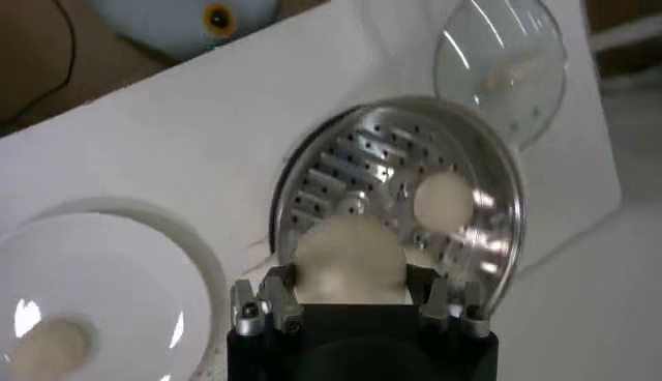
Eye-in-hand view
<question>Find the depth of point (580, 61). Answer in inches.</question>
<answer>26.1 inches</answer>
<question>Where in the image do you see the perforated steel steamer, and how far from the camera (in inches)?</question>
<answer>(341, 171), 15.0 inches</answer>
